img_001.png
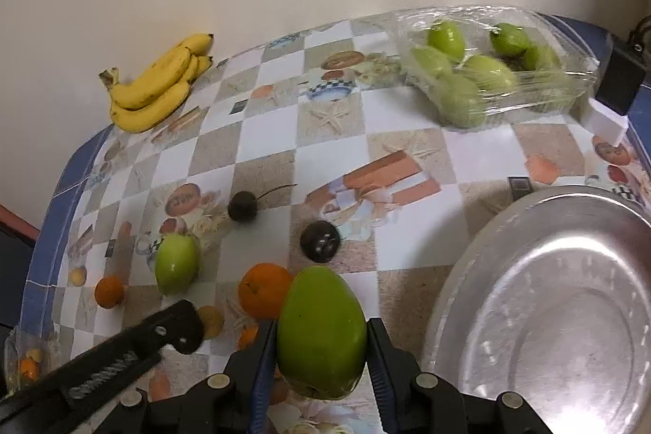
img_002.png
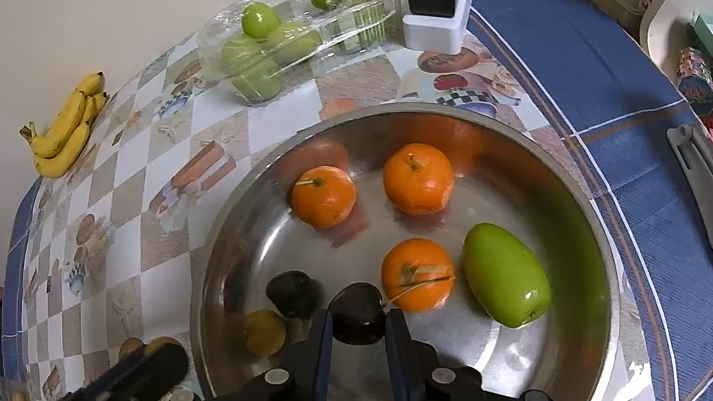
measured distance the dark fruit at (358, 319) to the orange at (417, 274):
3.5 centimetres
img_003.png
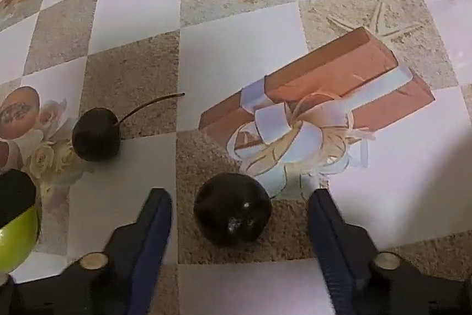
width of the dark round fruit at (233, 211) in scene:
2.9 centimetres
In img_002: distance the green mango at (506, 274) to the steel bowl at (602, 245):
5.8 centimetres
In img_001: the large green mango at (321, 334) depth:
10.1 centimetres
